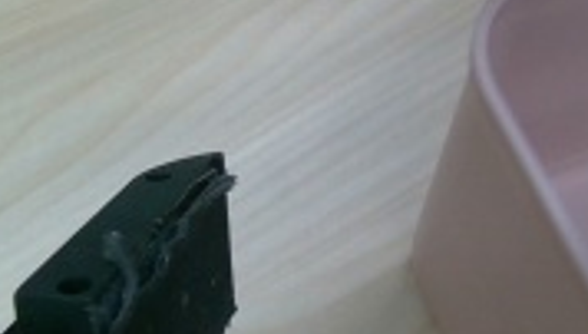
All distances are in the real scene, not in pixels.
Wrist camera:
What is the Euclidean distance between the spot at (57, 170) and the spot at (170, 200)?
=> 19.5 cm
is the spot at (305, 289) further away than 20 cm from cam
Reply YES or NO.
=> YES
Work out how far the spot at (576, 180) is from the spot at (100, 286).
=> 22.9 cm
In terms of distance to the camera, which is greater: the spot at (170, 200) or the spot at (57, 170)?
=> The spot at (57, 170)
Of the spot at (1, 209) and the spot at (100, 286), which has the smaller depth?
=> The spot at (100, 286)
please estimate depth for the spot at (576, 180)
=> 26.3 cm
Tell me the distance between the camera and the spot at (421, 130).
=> 27.5 cm
